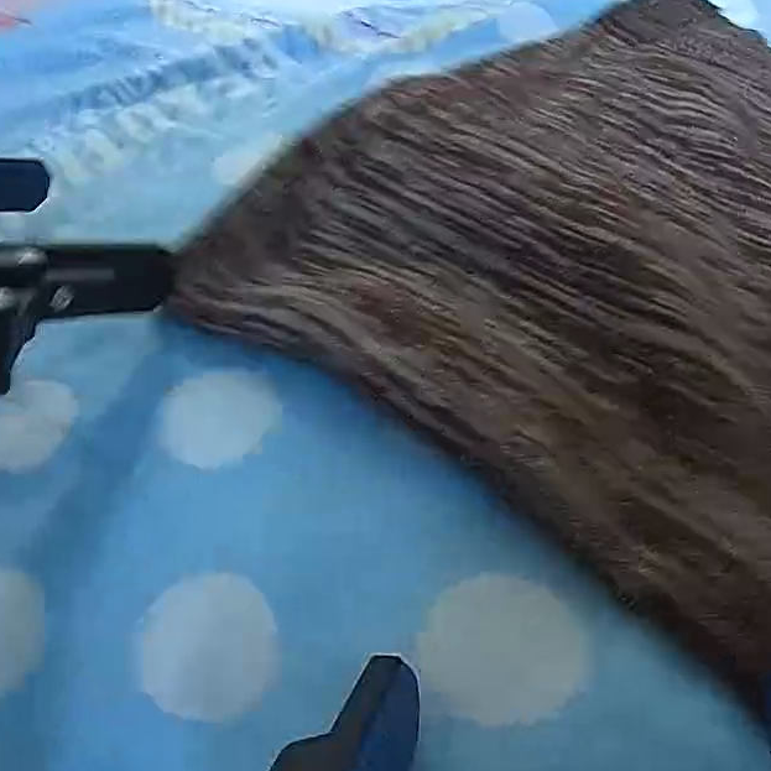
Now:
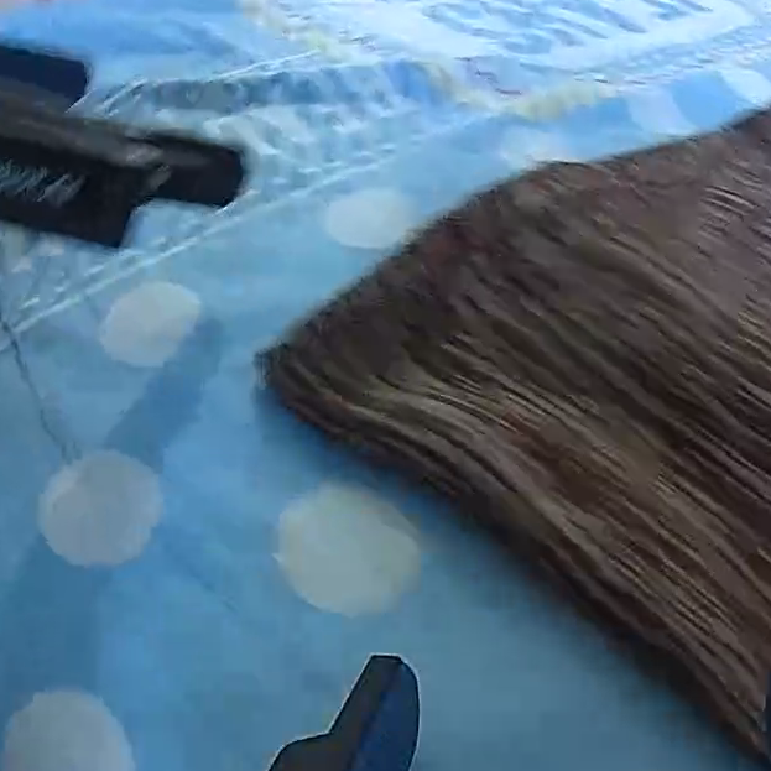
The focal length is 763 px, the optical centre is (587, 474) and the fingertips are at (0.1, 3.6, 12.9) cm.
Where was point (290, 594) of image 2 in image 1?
[176, 464]
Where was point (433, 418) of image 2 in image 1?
[291, 301]
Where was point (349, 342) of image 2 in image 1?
[217, 254]
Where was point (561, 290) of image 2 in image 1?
[399, 177]
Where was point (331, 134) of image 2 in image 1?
[224, 100]
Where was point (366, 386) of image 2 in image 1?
[233, 287]
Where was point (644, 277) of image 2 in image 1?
[479, 155]
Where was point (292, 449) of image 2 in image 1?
[176, 347]
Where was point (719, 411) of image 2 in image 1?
[545, 251]
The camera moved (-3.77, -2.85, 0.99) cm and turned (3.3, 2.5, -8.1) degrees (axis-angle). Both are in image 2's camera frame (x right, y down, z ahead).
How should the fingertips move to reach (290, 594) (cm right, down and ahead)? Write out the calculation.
In image 1: (176, 464)
Lens distortion: too large to triangulate
Depth by eye ≈ 13.3 cm
Right of the camera ≈ -5.5 cm
Down from the camera ≈ 2.2 cm
From the fingertips = (right, down, depth) - fingertips = (-5.5, 2.2, 13.3) - (0.1, 3.6, 12.9) = (-5.6, -1.4, 0.4) cm
Between the fingers? no
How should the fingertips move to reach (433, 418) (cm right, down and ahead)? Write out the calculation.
In image 1: (291, 301)
Lens distortion: too large to triangulate
Depth by eye ≈ 14.4 cm
Right of the camera = (x - centre x) · depth / focal length = (433 - 587) · 14.4 / 763 = -2.9 cm
Down from the camera = (y - centre y) · depth / focal length = (418 - 474) · 14.4 / 763 = -1.1 cm
From the fingertips = (right, down, depth) - fingertips = (-2.9, -1.1, 14.4) - (0.1, 3.6, 12.9) = (-3.0, -4.7, 1.5) cm
Between the fingers? no
